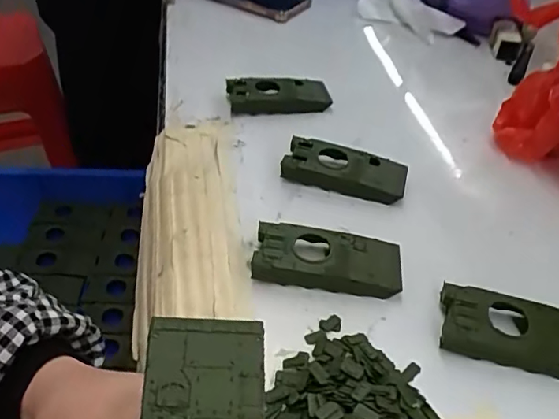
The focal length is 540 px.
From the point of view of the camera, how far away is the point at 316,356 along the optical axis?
0.336m

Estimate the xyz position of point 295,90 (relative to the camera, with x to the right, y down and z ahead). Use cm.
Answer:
(1.6, -12.5, 55.8)

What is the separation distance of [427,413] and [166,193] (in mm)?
257

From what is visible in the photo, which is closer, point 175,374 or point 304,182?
point 175,374

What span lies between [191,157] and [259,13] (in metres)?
0.344

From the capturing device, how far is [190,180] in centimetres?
45.6

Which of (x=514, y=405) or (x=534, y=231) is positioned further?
(x=534, y=231)

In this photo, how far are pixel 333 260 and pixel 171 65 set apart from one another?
342mm

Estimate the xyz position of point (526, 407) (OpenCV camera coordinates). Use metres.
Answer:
(0.147, 0.118, 0.320)

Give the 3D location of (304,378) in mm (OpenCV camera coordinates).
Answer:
(15, 100, 317)

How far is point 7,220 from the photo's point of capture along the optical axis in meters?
0.772

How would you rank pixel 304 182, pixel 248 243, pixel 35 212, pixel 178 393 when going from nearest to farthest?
pixel 178 393
pixel 248 243
pixel 304 182
pixel 35 212

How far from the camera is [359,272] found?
1.227ft

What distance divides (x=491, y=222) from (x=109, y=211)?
55.3 centimetres

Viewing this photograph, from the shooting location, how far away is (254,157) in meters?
0.487

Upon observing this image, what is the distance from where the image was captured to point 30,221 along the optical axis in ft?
2.565

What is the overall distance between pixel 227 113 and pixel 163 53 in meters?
0.155

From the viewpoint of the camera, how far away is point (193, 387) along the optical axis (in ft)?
0.659

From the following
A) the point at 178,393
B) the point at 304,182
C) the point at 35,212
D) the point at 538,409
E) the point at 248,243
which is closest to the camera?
the point at 178,393

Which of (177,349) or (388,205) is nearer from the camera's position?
(177,349)

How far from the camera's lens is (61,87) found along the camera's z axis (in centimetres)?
113.3

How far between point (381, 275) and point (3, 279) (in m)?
0.256

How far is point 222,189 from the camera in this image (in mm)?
451
